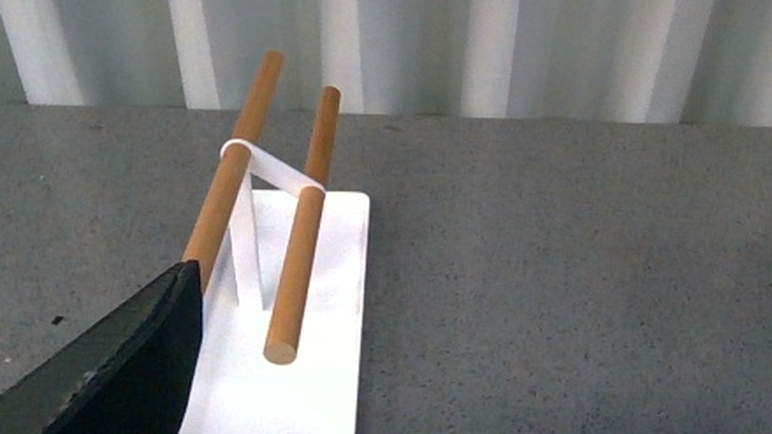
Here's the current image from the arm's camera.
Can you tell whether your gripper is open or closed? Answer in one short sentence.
I can't tell, because too little of my gripper is in view.

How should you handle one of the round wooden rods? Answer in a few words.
Grip gently across its middle.

How far left/right must the TCP travel to sit in line with the thin white crosspiece at pixel (273, 169)? A rough figure will do. Use a full sentence.
The left/right displacement of the thin white crosspiece at pixel (273, 169) relative to the tool tip is 92 mm left.

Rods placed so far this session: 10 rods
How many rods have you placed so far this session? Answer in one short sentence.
I have placed 10 rods so far this session.

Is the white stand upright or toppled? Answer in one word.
Upright

